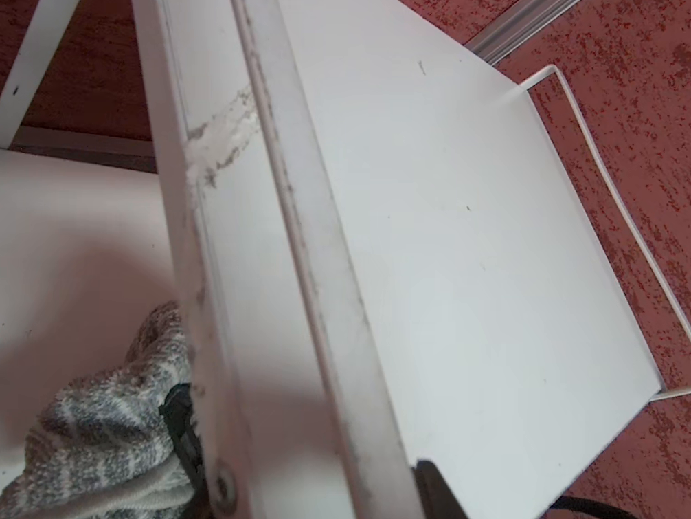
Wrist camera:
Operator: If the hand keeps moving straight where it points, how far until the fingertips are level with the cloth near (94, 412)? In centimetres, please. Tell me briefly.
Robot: Close to 7.9 centimeters.
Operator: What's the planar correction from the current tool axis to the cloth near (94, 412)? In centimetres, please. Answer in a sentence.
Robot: It's 9.6 centimeters to the left and 6.7 centimeters down.
